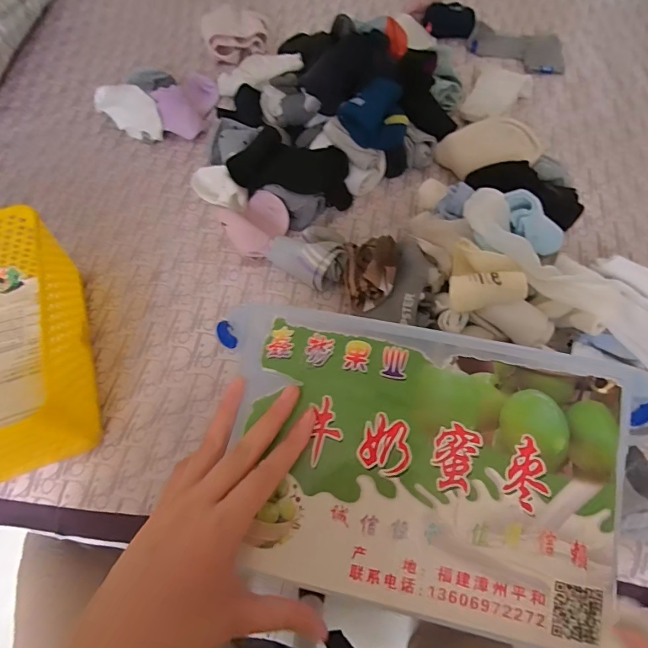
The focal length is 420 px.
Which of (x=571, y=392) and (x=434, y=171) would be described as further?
(x=434, y=171)

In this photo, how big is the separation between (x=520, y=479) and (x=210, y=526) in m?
0.191

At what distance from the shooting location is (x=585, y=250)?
558mm

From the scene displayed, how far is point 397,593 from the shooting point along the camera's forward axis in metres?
0.258

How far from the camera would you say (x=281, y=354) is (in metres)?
0.301

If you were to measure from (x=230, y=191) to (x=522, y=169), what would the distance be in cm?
37.3

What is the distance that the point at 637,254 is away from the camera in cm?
54.9

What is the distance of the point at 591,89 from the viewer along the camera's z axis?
687mm

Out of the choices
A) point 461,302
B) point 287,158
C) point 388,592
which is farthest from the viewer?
point 287,158

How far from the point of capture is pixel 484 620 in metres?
0.251

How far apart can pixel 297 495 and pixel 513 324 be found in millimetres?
333

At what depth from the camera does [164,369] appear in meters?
0.504

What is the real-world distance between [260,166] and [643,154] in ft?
1.848

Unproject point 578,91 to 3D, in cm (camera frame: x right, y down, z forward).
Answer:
(41.7, -38.2, 68.8)

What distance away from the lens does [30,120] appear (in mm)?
694

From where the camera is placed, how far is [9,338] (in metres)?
0.529

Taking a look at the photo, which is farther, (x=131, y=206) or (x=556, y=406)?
(x=131, y=206)

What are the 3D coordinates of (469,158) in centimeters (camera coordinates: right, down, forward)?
(20.1, -22.9, 57.8)

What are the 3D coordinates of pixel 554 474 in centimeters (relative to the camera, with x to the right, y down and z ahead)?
(14.5, 9.5, 26.4)

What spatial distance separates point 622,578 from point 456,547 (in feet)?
0.871

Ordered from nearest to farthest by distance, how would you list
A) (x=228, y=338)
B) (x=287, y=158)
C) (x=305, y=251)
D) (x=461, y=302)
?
(x=228, y=338) < (x=461, y=302) < (x=305, y=251) < (x=287, y=158)

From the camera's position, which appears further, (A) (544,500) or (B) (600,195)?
(B) (600,195)

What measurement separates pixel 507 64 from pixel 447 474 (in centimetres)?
75.0
